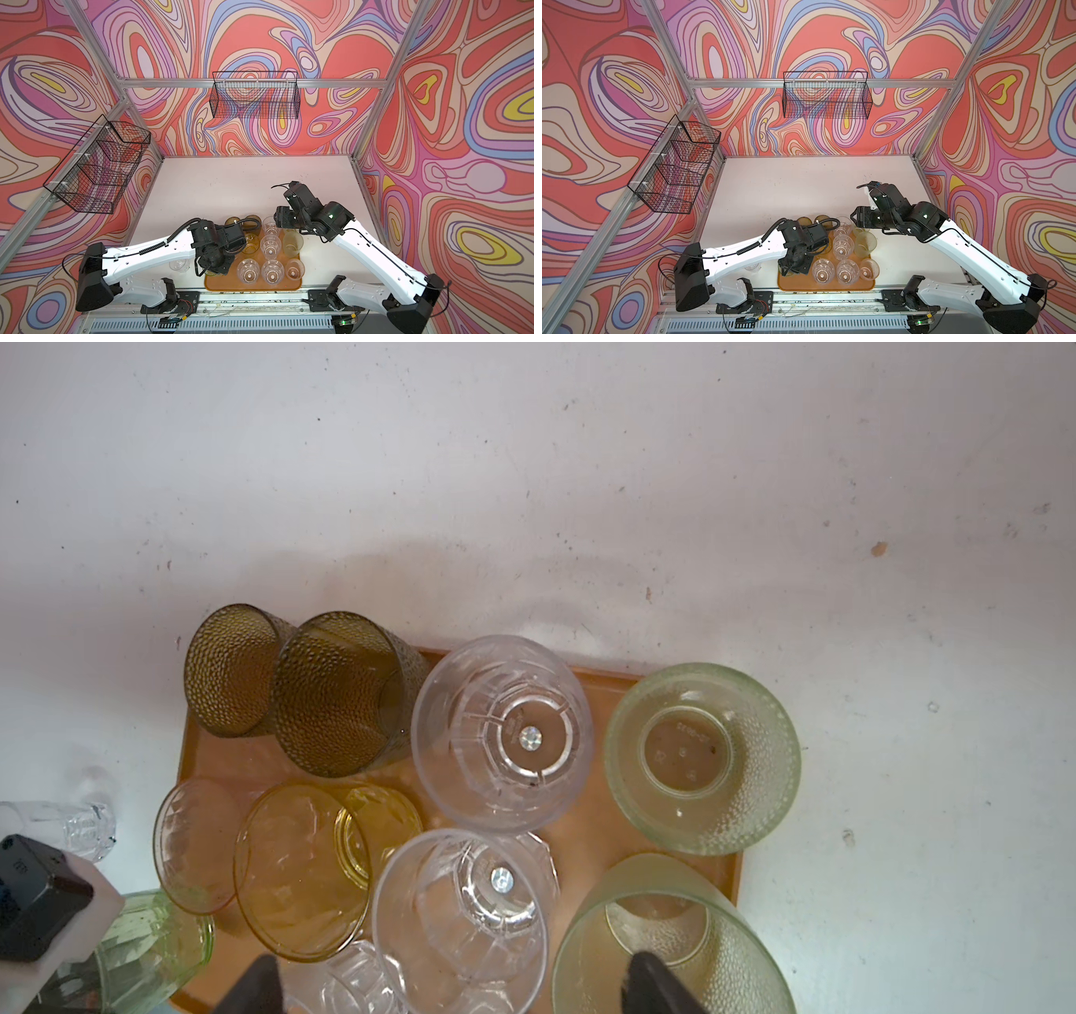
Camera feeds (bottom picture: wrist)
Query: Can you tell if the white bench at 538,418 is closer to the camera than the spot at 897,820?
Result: No.
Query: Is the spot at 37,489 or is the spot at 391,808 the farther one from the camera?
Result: I think the spot at 37,489.
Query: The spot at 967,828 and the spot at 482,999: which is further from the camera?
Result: Looks like the spot at 967,828.
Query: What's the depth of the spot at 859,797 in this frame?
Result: That's 11.6 inches.
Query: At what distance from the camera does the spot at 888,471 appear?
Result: Estimated at 12.0 inches.
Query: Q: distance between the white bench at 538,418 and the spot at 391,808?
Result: Best guess: 9.9 inches.
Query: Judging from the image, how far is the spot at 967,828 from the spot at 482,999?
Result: Close to 9.4 inches.
